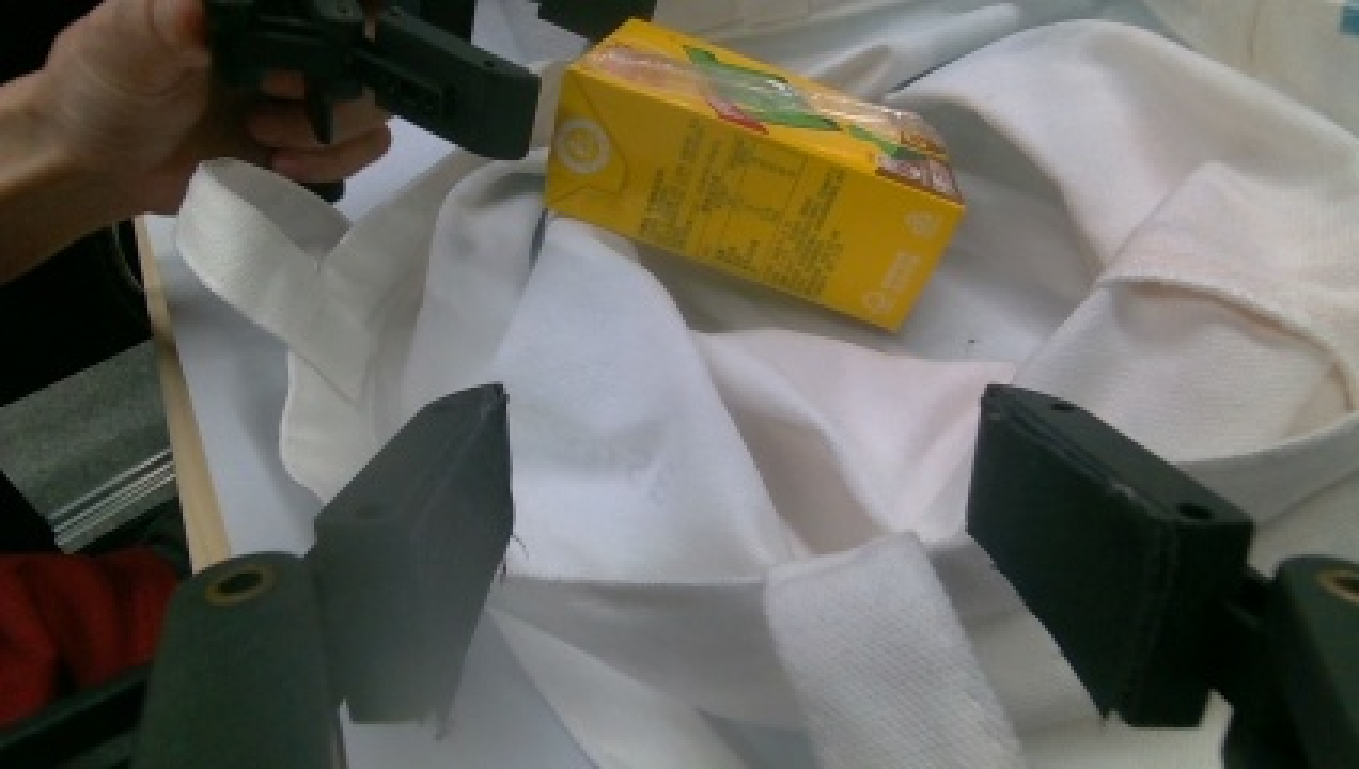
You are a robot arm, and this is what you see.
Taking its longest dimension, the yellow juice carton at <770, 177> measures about 11 cm.
